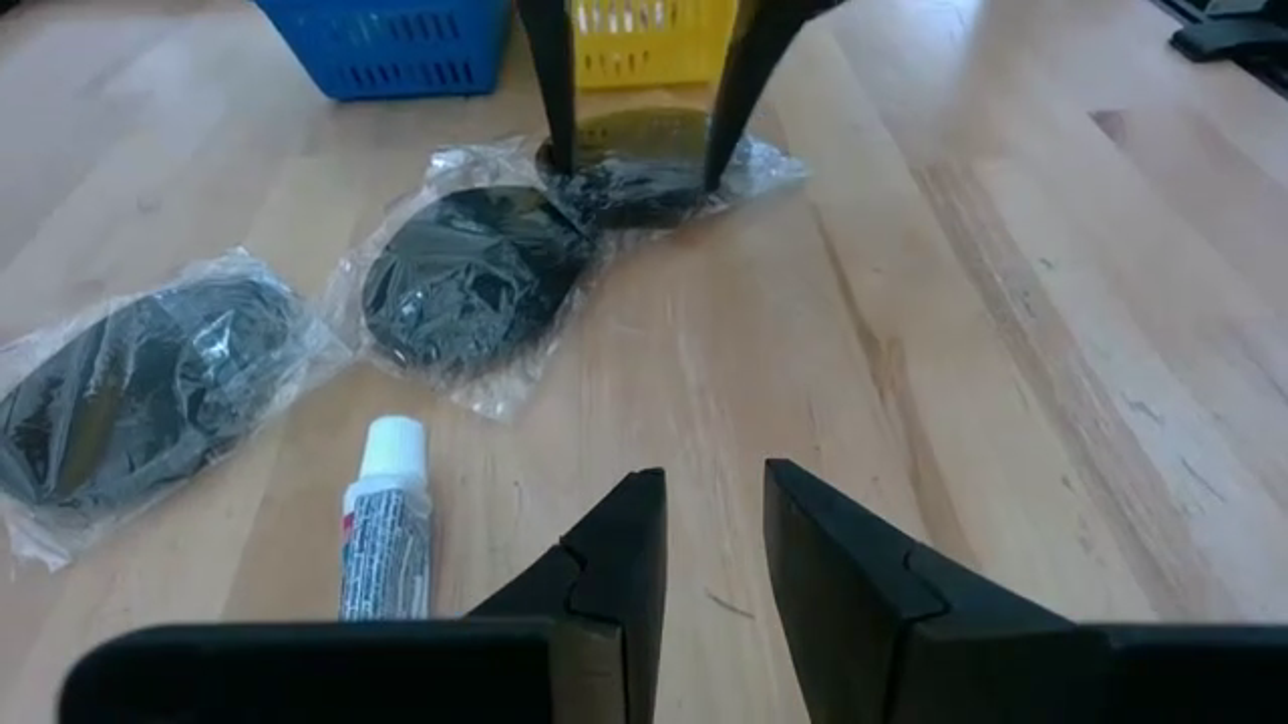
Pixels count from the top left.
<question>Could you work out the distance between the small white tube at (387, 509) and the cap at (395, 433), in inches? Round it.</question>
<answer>1</answer>
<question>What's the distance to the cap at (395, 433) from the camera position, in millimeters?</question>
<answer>178</answer>
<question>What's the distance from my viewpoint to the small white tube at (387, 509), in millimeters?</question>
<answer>159</answer>
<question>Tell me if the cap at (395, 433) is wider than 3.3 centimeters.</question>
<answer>No</answer>
